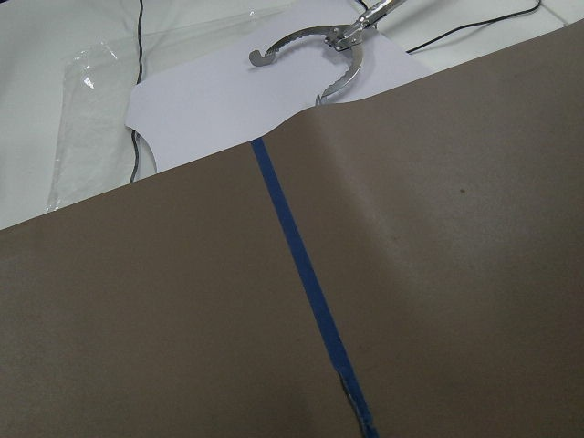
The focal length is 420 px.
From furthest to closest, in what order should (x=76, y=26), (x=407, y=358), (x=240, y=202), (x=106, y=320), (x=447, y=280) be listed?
(x=76, y=26), (x=240, y=202), (x=106, y=320), (x=447, y=280), (x=407, y=358)

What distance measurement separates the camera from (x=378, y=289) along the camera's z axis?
0.266 metres

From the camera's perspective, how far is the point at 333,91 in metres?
0.494

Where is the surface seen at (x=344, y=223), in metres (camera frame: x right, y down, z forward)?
(0.036, 0.001, 0.296)

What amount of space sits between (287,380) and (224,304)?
65 mm

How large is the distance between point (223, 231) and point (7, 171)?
0.399 meters

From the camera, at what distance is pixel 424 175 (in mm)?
306

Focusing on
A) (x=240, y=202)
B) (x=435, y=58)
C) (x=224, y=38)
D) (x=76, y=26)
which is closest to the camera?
(x=240, y=202)

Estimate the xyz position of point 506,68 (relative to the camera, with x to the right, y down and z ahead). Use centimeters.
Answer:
(17.7, -12.6, 34.9)

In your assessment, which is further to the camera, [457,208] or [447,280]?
[457,208]

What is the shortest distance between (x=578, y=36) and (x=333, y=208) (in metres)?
0.261

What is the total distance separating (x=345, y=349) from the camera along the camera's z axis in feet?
0.822

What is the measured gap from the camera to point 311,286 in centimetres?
27.5

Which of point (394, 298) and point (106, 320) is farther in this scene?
point (106, 320)

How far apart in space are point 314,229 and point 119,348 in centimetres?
15.0

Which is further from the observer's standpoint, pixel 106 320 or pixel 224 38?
pixel 224 38

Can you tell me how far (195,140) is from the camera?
0.507m

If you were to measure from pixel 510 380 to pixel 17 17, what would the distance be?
3.053 feet

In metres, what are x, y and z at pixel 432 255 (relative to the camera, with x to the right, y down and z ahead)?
(0.090, 0.022, 0.273)

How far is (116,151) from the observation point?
0.525 m

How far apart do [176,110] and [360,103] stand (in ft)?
0.924

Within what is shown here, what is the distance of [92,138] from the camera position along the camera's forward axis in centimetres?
54.6

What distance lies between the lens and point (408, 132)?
330 millimetres
